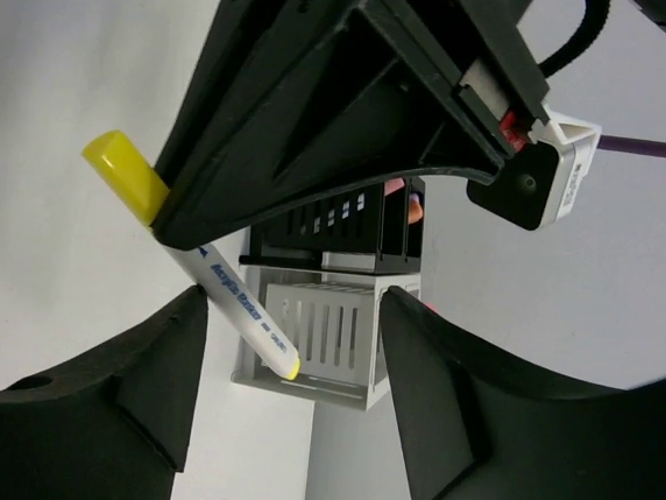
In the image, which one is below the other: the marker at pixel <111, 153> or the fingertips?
the fingertips
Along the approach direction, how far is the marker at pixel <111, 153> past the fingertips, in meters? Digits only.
0.009
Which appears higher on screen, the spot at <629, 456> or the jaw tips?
the jaw tips
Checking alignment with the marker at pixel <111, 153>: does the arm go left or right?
left
